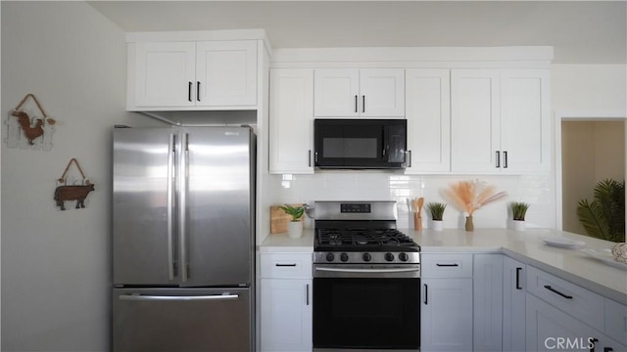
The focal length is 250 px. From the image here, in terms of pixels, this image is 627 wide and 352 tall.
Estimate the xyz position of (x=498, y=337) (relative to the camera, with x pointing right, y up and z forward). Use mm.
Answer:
(1277, -1122, 1762)

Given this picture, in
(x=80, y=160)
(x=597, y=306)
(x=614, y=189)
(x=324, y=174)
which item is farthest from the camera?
(x=614, y=189)

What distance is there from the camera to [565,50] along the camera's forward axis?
2.19 m

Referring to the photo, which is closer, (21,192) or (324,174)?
(21,192)

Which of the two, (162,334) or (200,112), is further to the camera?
(200,112)

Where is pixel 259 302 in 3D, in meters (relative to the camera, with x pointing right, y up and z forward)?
(-0.39, -0.91, 1.83)

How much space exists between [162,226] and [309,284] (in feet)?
3.50

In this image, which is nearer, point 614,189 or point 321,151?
point 321,151

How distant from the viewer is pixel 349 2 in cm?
163

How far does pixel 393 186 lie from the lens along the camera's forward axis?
248 cm

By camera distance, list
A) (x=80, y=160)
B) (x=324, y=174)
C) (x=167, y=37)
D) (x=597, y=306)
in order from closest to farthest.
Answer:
1. (x=597, y=306)
2. (x=80, y=160)
3. (x=167, y=37)
4. (x=324, y=174)

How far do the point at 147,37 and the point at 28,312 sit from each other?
6.17 feet

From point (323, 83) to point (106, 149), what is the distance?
67.0 inches

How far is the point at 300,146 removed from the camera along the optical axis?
221 centimetres

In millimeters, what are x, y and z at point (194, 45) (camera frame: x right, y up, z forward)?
(-902, 991, 1930)

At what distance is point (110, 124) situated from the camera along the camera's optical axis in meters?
1.81

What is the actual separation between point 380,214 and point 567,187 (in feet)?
12.3

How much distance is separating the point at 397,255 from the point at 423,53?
5.53 feet

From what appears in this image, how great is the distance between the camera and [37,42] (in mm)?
1332

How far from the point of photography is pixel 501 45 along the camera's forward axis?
2.12m

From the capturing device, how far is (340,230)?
2346 mm

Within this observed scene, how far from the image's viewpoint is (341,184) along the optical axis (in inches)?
98.0

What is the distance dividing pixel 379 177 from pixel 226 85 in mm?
1578
